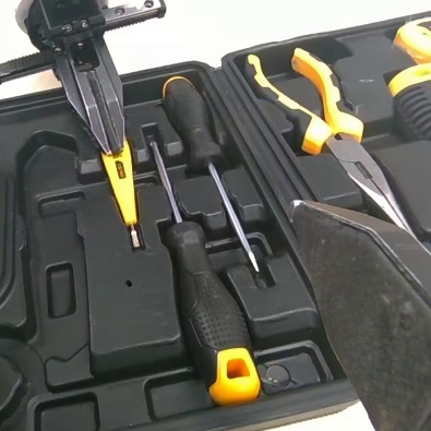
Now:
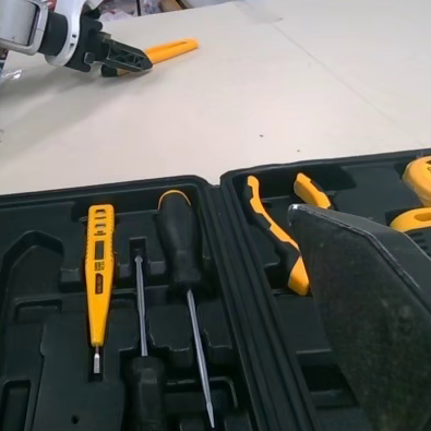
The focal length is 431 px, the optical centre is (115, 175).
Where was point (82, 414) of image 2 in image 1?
[134, 278]
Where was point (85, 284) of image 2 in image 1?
[106, 172]
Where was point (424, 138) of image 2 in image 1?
[405, 9]
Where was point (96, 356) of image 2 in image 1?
[133, 232]
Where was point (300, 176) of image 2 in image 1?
[298, 50]
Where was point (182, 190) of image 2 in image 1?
[185, 76]
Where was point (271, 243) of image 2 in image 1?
[282, 112]
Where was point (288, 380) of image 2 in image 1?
hidden
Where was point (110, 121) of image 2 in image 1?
hidden
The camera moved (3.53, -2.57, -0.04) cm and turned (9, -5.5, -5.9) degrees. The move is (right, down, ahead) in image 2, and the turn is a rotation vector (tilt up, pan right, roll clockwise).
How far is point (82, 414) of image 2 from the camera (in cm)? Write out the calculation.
Same point in image 1: (134, 278)
Lens distortion: small
Without the rotation = (134, 278) rotated by (-9, 5.5, 5.9) degrees = (163, 358)
Parallax in x = 163 − 82 = 81 px
Pixels from centre = 163 − 115 = 48 px
Depth = (focal length × move right − pixels from centre × move ahead) / parallax = (431 × 3.53 − 48 × (-0.04)) / 81 = (1521.43 − (-1.92)) / 81 = 1523.35 / 81 = 18.8 cm
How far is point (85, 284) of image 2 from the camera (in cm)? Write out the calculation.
Same point in image 1: (106, 172)
Lens distortion: small
Without the rotation = (106, 172) rotated by (-9, 5.5, 5.9) degrees = (144, 241)
Parallax in x = 144 − 85 = 59 px
Pixels from centre = 144 − 115 = 29 px
Depth = (focal length × move right − pixels from centre × move ahead) / parallax = (431 × 3.53 − 29 × (-0.04)) / 59 = (1521.43 − (-1.16)) / 59 = 1522.59 / 59 = 25.8 cm
